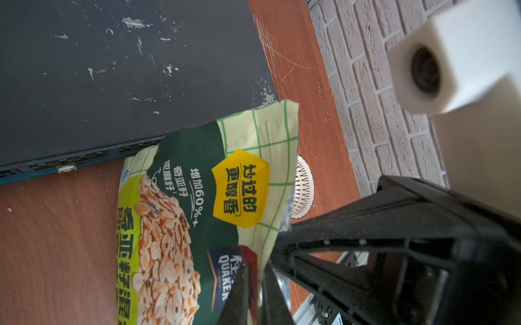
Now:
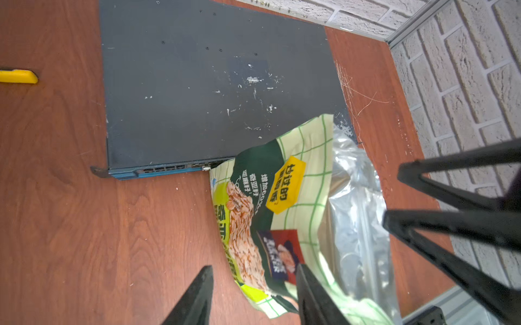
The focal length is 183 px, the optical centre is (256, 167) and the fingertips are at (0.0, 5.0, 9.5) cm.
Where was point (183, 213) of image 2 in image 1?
[34, 246]
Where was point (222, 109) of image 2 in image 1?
[79, 69]
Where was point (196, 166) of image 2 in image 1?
[43, 167]
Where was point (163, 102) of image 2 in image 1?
out of view
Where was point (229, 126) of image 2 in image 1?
[97, 96]
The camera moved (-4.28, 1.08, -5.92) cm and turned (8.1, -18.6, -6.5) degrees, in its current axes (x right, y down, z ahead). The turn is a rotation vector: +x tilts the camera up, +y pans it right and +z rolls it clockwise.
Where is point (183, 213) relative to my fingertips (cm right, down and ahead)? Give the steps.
In image 1: (34, 246)
Lens distortion: small
Corrected for the turn = (34, 246) rotated by (-8.1, 18.6, 6.5) degrees = (129, 235)
Parallax in x = 129 - 183 = -54 px
Pixels from centre = 129 - 256 = -127 px
Depth = (focal length × move right - pixels from centre × move ahead) / parallax = (183 × (-4.28) - (-127) × (-5.92)) / (-54) = (-783.24 - 751.84) / (-54) = -1535.08 / (-54) = 28.4 cm
Right of the camera ≈ -11.3 cm
Down from the camera ≈ 6.7 cm
Offset = (right, down, depth) - fingertips = (-11.3, 6.7, 28.4) - (0.0, 5.0, 9.5) = (-11.3, 1.7, 18.9) cm
Is that point where the fingertips would close? no
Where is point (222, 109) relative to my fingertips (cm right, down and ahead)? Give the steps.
In image 1: (79, 69)
Lens distortion: small
Corrected for the turn = (79, 69) rotated by (-8.1, 18.6, 6.5) degrees = (182, 104)
Parallax in x = 182 - 222 = -40 px
Pixels from centre = 182 - 256 = -74 px
Depth = (focal length × move right - pixels from centre × move ahead) / parallax = (183 × (-4.28) - (-74) × (-5.92)) / (-40) = (-783.24 - 438.08) / (-40) = -1221.32 / (-40) = 30.5 cm
Right of the camera ≈ -5.6 cm
Down from the camera ≈ -9.0 cm
Offset = (right, down, depth) - fingertips = (-5.6, -9.0, 30.5) - (0.0, 5.0, 9.5) = (-5.6, -14.0, 21.0) cm
Is that point where the fingertips would close? no
